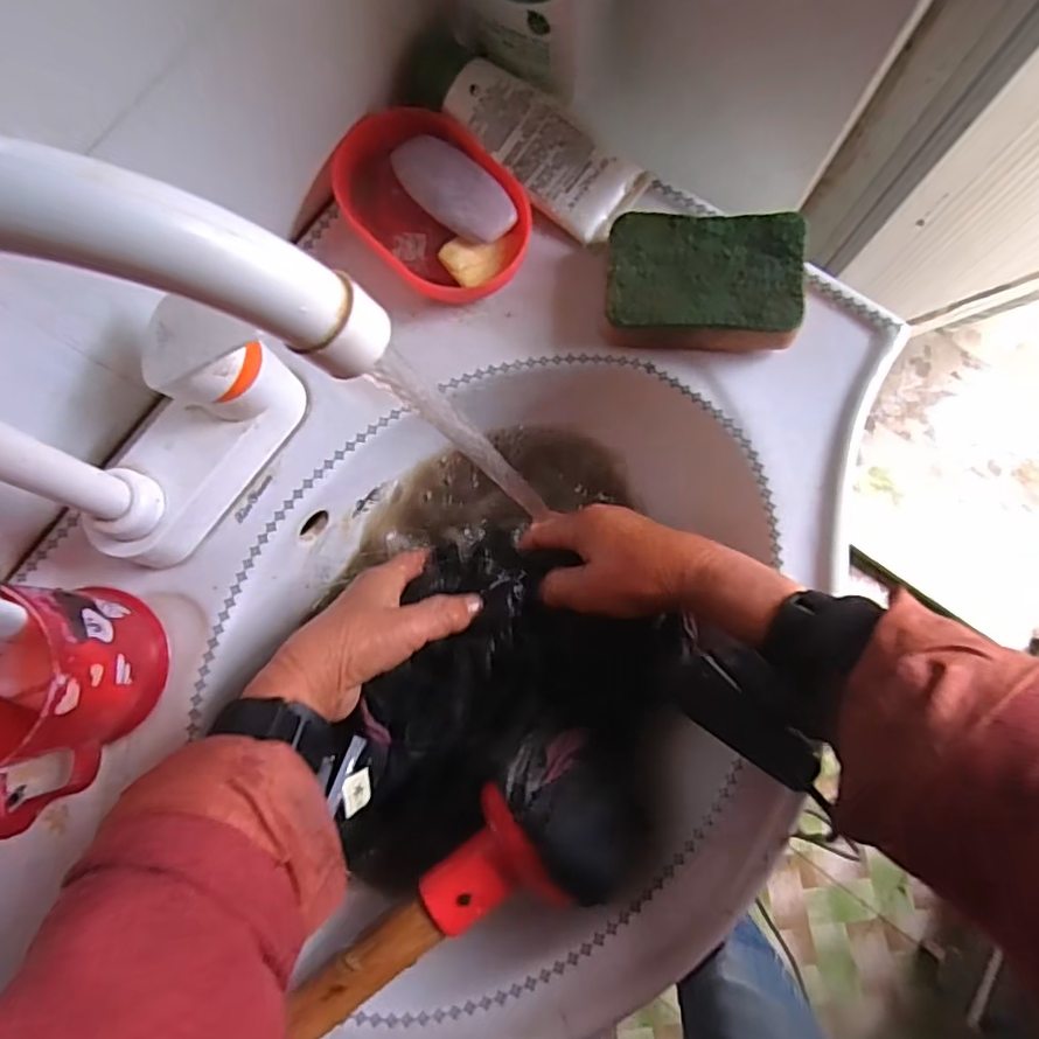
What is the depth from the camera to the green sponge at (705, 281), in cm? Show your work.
Edge pixels: (606, 281), (804, 281)
Physical size parallel to the image plane ≈ 11.3 cm
Size in pixels = 804 − 606 = 198 px
Focal length ≈ 650 px
Distance from the camera = focal length × physical size ÷ size in pixels = 650 × 11.3 ÷ 198 = 37.1 cm
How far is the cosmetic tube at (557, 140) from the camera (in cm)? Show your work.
Edge pixels: (454, 80), (621, 215)
Physical size parallel to the image plane ≈ 12.9 cm
Size in pixels = √((621 − 454)² + (215 − 80)²) = 215 px
Distance from the camera = focal length × physical size ÷ size in pixels = 650 × 12.9 ÷ 215 = 39.0 cm
